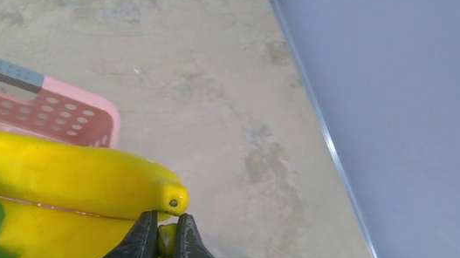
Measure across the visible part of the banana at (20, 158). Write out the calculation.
Real span ≈ 3.2 cm
Edge pixels: (14, 198), (25, 135)
Span in pixels = √((25 - 14)² + (198 - 135)²) = 64 px
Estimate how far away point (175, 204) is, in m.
0.153
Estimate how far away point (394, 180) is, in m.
0.598
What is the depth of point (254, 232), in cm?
47.0
